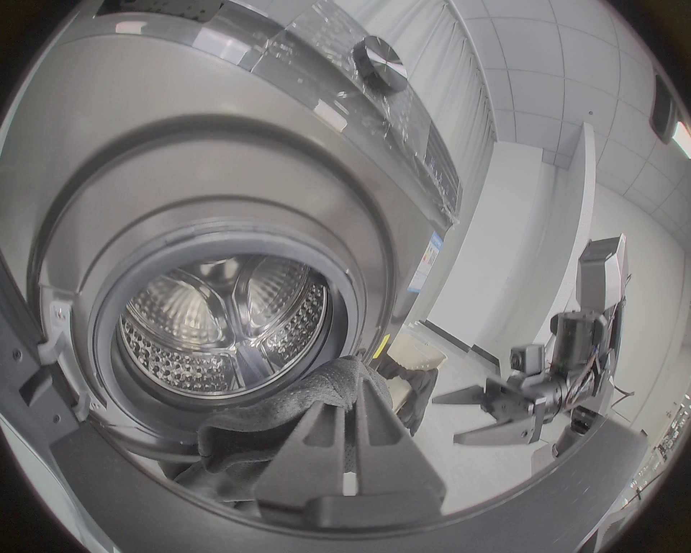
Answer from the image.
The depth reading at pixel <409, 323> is 2.2 m.
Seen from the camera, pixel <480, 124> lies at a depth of 1.4 m.
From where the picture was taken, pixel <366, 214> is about 0.2 m away.
